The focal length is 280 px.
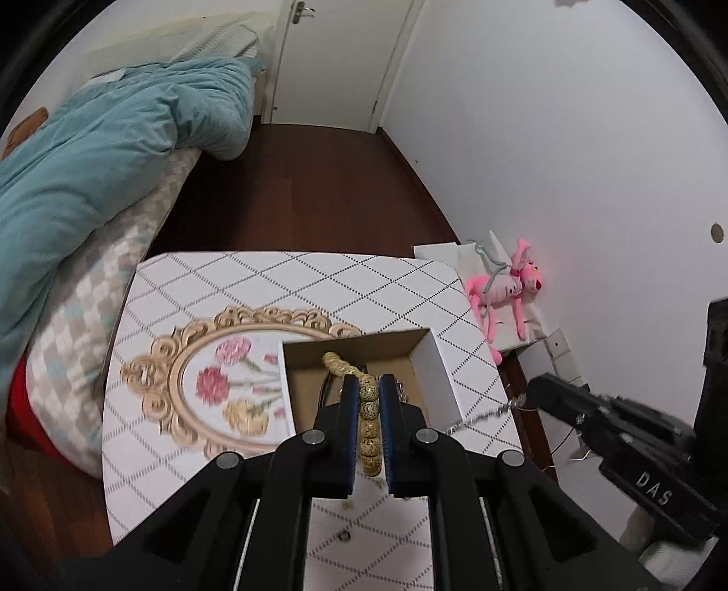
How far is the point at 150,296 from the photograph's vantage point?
12.50 inches

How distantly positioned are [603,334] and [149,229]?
1127 mm

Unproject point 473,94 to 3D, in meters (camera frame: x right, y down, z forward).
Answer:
(0.490, -0.986, 0.931)

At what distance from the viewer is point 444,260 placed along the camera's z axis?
2.941ft

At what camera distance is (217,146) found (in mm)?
700

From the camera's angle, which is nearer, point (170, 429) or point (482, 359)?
point (170, 429)

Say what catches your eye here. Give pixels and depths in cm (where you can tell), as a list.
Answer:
- bead bracelet [367, 409]
- gold-framed floral tray [213, 377]: 29.1 cm
- tabletop [282, 282]: 39.6 cm
- thin silver chain [482, 416]
- open box [430, 358]: 32.8 cm

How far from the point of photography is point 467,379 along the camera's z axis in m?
0.385

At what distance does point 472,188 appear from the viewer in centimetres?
108.1

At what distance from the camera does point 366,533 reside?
0.235 metres

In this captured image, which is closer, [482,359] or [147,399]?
[147,399]

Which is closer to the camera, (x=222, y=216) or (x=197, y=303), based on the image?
(x=197, y=303)

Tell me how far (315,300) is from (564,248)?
30.22 inches

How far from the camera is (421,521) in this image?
0.835ft

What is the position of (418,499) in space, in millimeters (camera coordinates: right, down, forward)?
(61, 225, 271)

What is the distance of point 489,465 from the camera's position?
0.076 metres

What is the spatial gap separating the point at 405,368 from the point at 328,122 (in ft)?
7.132

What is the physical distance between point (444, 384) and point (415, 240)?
1060 millimetres
